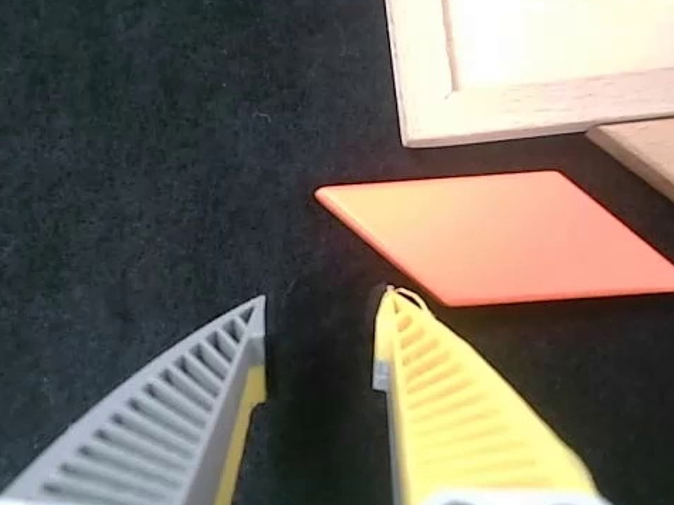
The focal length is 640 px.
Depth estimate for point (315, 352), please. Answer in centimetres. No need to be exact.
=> Estimated at 13cm.
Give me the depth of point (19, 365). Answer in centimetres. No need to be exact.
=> The camera is 13cm from point (19, 365).
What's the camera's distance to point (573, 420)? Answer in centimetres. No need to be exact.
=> It's about 14cm away.
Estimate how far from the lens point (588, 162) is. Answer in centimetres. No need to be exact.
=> 14cm, roughly.
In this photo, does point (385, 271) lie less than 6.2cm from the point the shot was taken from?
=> No
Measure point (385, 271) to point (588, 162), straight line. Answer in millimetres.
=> 48mm
